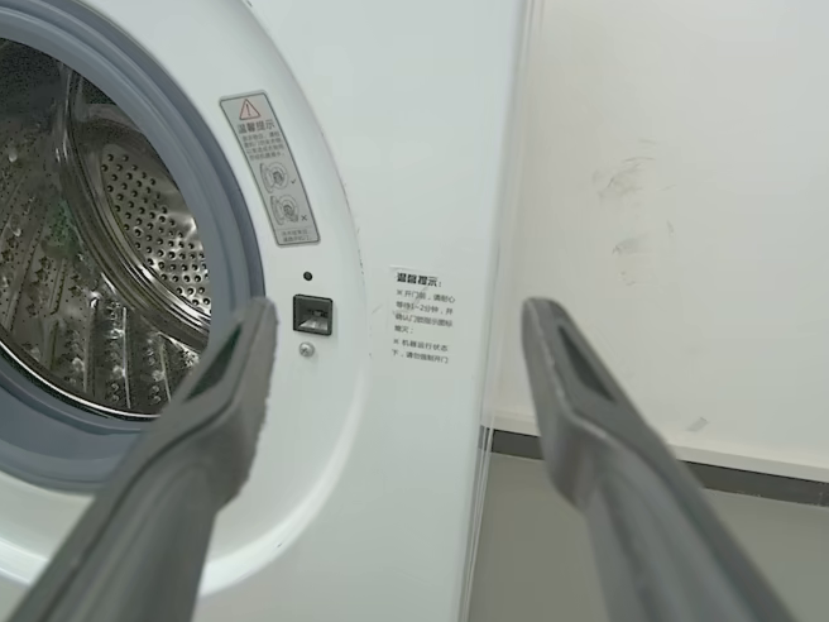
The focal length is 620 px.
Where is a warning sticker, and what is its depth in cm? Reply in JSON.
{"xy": [249, 113], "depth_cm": 31.8}
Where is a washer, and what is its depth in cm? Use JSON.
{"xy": [70, 134], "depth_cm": 79.7}
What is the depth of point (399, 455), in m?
0.345
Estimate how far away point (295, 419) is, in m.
0.377
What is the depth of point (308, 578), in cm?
39.4
